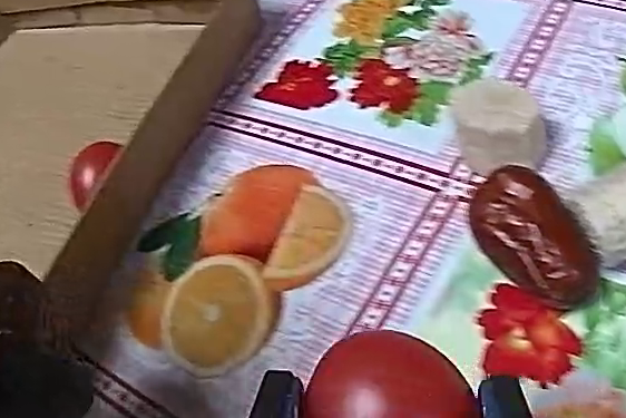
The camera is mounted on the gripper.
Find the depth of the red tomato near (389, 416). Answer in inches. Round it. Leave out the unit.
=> 4
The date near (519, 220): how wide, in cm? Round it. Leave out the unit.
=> 3
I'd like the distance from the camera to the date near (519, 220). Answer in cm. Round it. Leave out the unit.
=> 20
